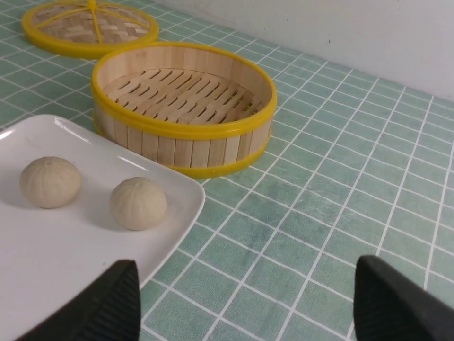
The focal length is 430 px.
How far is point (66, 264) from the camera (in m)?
0.365
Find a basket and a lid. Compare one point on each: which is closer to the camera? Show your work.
Basket: at (185, 96), depth ≈ 57.8 cm
Lid: at (78, 29), depth ≈ 71.2 cm
Depths: 57.8 < 71.2
Answer: basket
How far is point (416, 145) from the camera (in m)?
0.608
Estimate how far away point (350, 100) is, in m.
0.695
